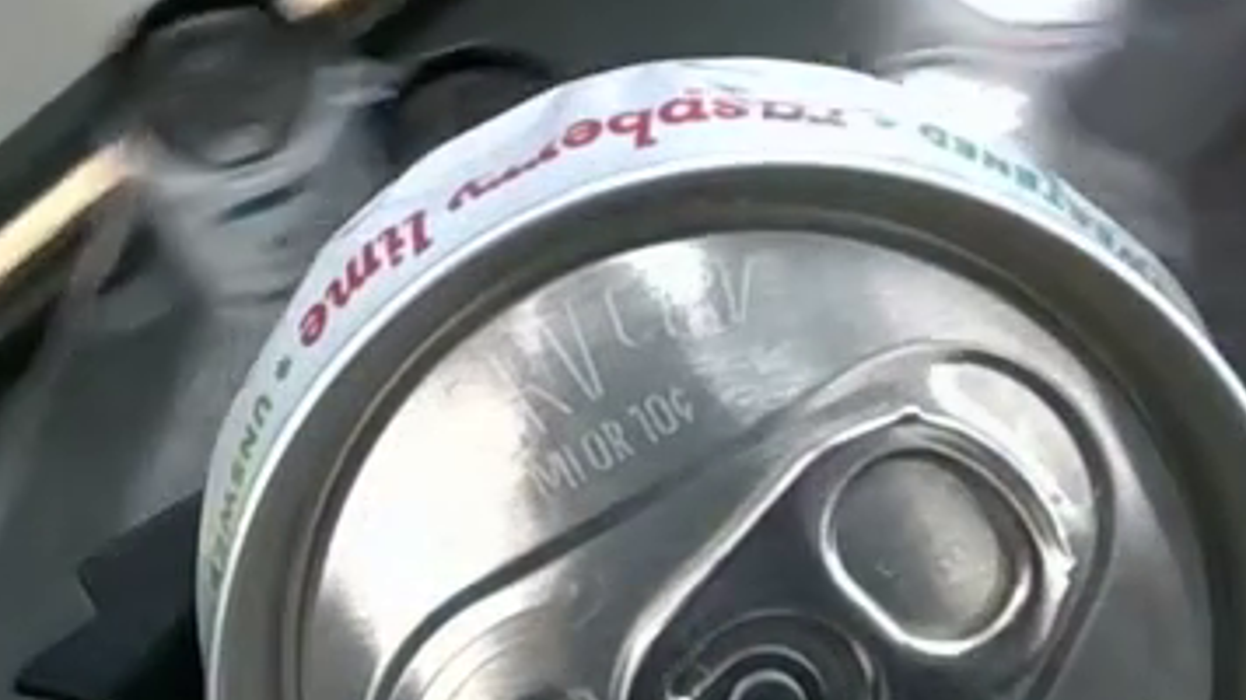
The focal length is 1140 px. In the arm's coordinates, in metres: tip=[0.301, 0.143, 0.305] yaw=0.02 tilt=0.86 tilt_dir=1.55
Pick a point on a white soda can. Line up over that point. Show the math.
White soda can: at (743, 502)
Going straight down, the gripper lands at: (683, 499)
Error right in the image ≈ -0.004 m
Error up in the image ≈ -0.017 m
Image right, in the arm's axes = (cos(yaw), sin(yaw)) = (cos(0.02), sin(0.02)) = (1.000, 0.020)
Image up, in the arm's axes = (-sin(yaw), cos(yaw)) = (-0.020, 1.000)
Move = error right × image right + error up × image up = -0.004 × (1.000, 0.020) + (-0.017) × (-0.020, 1.000) = (-0.004, -0.017) m
New position = tip + move = (0.301, 0.143) + (-0.004, -0.017) = (0.297, 0.126) m
Length of the move = √((-0.004)² + (-0.017)²) = 0.017 m
Lined up before the move (within 0.02 m)? 0.017 < 0.02, so yes
